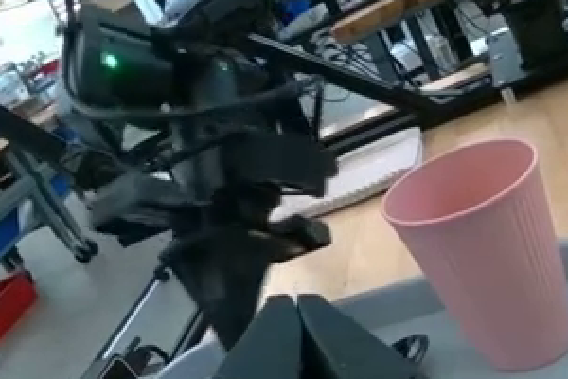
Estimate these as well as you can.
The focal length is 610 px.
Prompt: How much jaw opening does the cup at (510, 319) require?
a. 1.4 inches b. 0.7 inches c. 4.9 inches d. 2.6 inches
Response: d

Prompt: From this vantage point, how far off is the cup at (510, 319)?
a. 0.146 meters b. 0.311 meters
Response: b

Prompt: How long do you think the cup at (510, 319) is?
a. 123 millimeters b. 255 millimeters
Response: a

